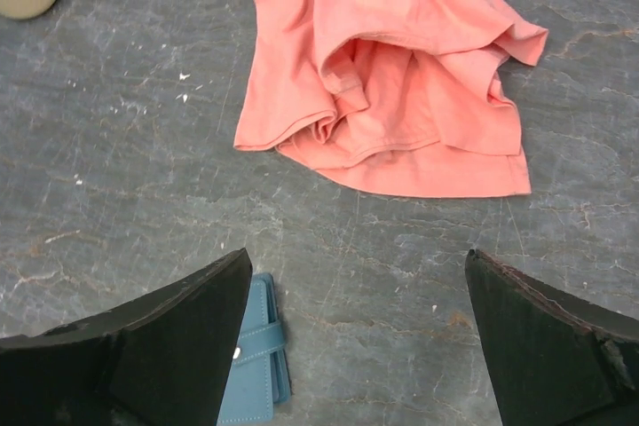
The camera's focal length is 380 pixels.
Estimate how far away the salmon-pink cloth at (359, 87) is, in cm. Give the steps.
True size ~ 24.6 cm
Endpoints: (250, 76), (515, 105)
Size in the image = sqrt((515 - 250)**2 + (105 - 76)**2) = 267 px
Depth = focal length * true size / size in the image = 380 * 24.6 / 267 = 35.0 cm
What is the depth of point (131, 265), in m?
0.341
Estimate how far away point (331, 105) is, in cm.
31.4
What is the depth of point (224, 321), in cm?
12.1
